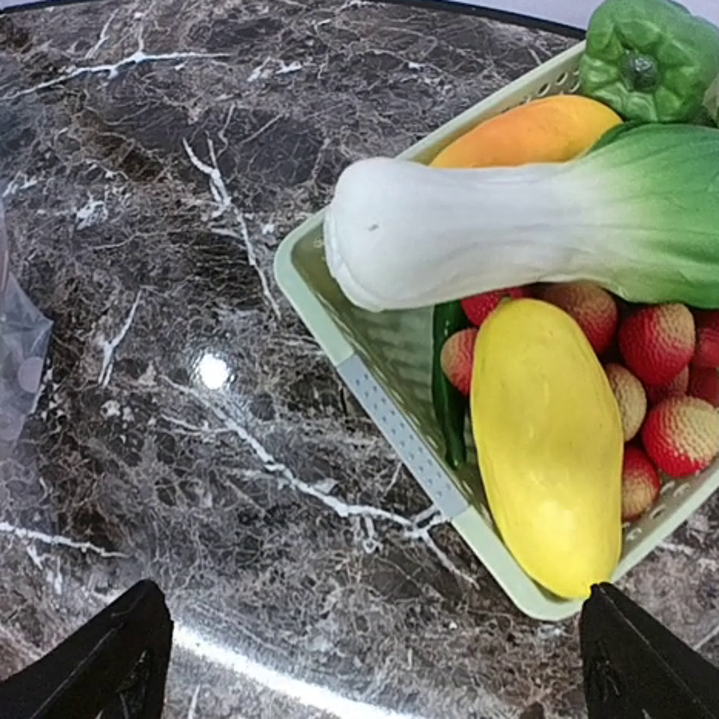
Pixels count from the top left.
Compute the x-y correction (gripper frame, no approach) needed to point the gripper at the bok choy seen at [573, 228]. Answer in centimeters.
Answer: 7.1cm right, 5.0cm up
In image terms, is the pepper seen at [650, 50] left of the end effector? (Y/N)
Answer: N
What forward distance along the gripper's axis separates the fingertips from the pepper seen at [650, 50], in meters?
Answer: 0.183m
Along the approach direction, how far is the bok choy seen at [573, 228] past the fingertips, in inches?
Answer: 4.6in
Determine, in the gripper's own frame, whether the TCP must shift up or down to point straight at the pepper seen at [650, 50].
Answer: up
